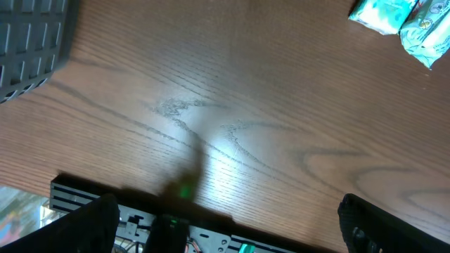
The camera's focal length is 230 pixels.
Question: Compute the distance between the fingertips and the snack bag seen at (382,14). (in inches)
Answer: 10.7 inches

